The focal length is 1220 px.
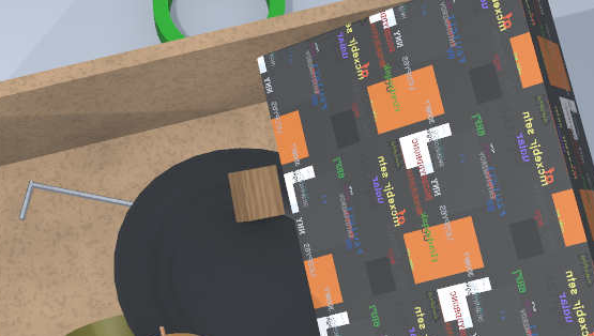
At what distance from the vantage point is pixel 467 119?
697 mm

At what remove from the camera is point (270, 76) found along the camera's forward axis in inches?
29.81

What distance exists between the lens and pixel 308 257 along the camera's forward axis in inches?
29.14

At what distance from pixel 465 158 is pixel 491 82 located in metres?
0.045

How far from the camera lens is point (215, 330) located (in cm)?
78.8

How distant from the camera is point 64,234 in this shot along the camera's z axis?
860mm

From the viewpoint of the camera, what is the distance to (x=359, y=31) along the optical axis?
2.395 ft

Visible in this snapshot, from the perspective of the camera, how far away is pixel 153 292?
786 mm

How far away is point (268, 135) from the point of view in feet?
2.929

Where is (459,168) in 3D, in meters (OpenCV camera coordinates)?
(0.092, 0.000, 0.698)

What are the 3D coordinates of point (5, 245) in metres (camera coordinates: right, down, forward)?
(-0.206, 0.055, 0.855)

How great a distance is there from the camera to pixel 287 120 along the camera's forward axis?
0.750 m

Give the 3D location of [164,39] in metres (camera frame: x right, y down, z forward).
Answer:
(-0.098, -0.095, 0.897)
